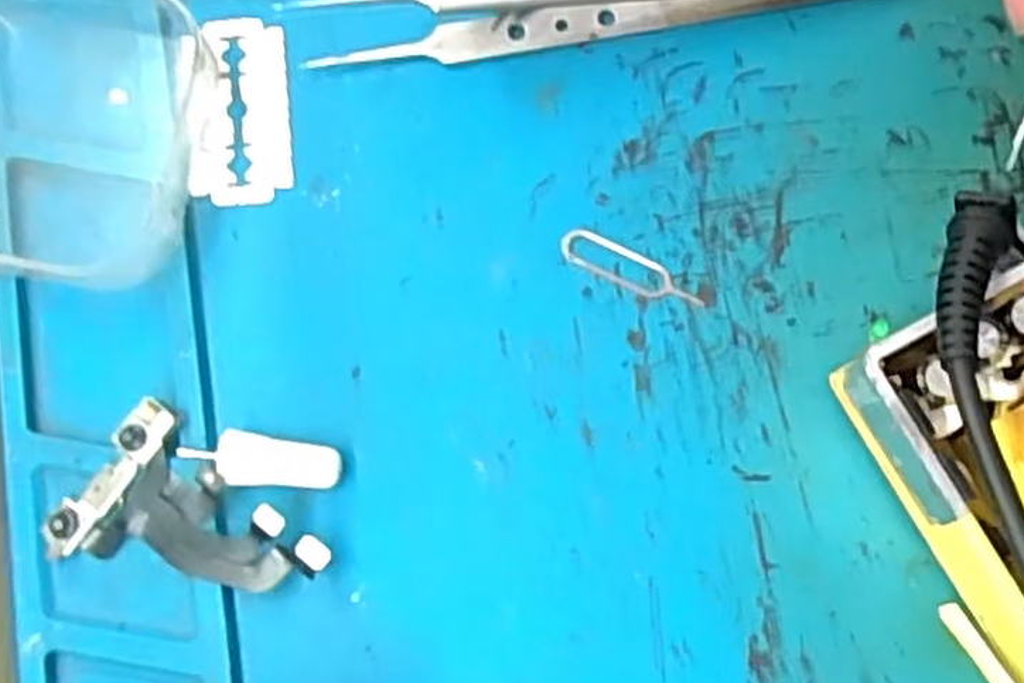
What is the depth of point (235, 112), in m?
0.216
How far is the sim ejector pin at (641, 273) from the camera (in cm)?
21.3
